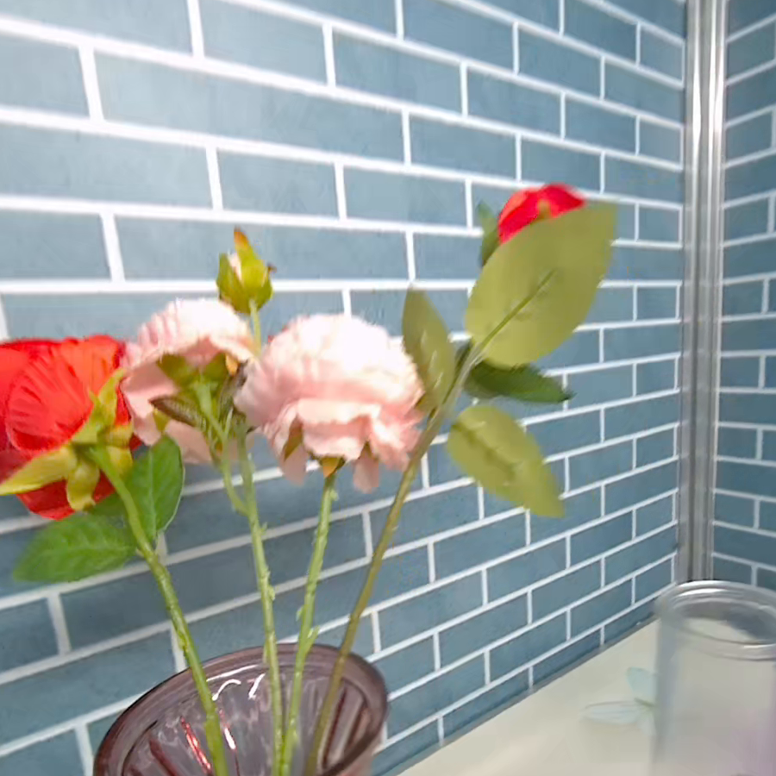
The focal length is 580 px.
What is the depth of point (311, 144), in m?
0.413
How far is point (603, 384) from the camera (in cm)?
65.3
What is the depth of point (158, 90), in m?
0.351
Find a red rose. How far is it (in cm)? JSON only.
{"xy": [32, 387], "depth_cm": 25.7}
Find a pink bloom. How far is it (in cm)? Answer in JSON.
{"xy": [330, 384], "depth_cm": 23.2}
